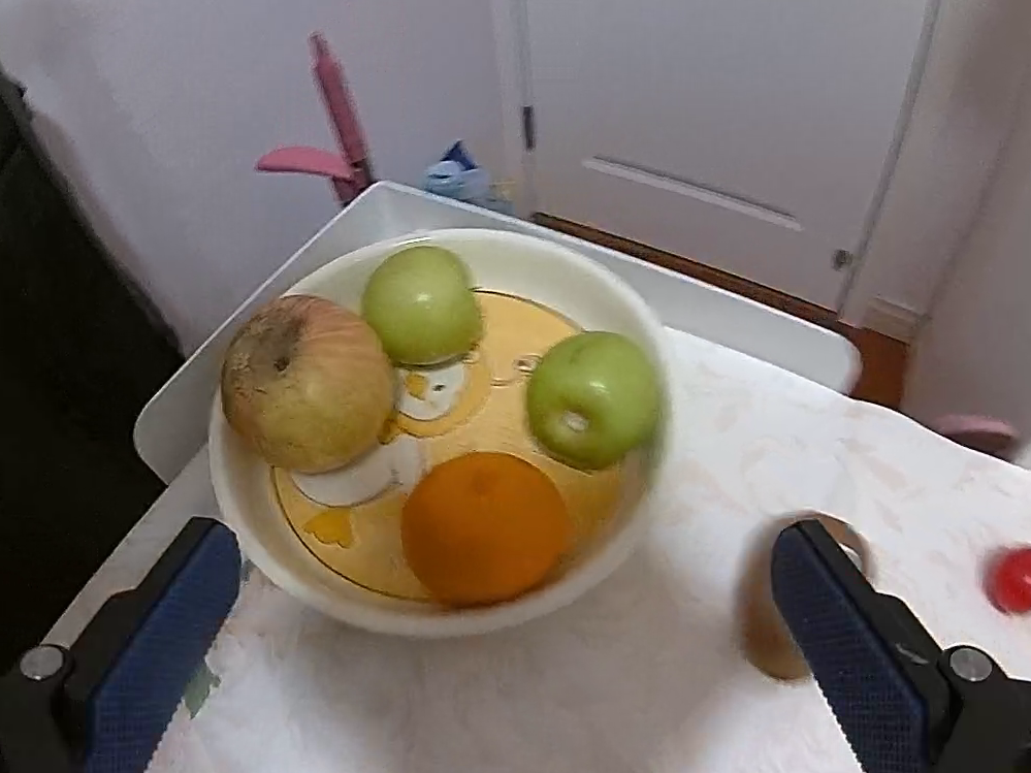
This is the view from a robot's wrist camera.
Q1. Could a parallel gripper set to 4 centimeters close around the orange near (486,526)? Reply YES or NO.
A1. NO

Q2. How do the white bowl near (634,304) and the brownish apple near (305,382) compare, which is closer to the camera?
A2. The brownish apple

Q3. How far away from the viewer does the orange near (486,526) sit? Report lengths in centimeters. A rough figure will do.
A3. 20 centimeters

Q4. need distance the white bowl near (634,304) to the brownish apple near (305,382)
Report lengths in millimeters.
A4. 143 millimeters

